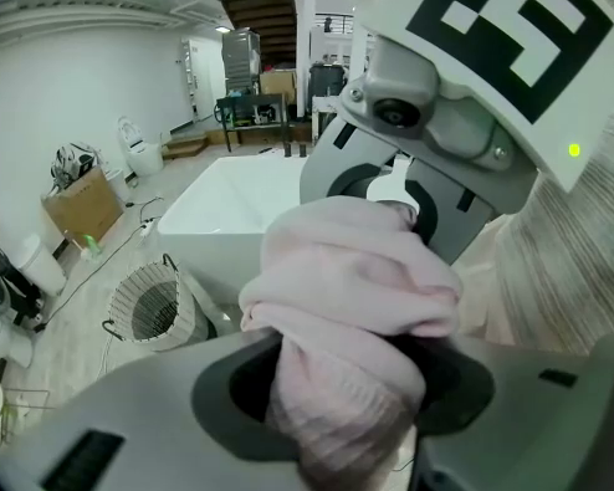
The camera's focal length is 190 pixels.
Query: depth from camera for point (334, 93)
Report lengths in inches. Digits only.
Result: 108.8
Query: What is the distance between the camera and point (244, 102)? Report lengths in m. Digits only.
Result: 2.378
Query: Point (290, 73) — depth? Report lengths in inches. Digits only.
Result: 93.2
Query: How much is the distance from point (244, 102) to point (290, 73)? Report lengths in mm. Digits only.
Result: 889
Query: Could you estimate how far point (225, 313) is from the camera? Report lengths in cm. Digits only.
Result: 104.4
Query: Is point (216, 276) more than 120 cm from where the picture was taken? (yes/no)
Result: no
